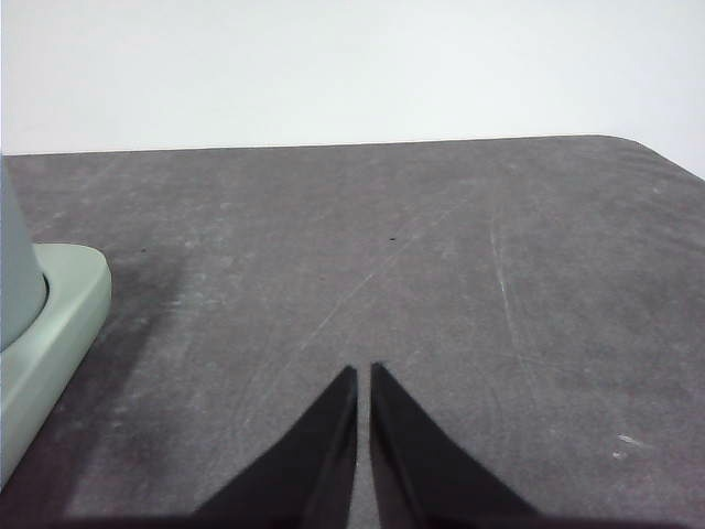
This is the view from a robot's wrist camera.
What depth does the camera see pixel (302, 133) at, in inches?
around 27.6 in
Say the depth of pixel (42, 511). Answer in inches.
around 9.2 in
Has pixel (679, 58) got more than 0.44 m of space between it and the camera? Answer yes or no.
yes
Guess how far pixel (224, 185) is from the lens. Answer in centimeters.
around 58.1 cm
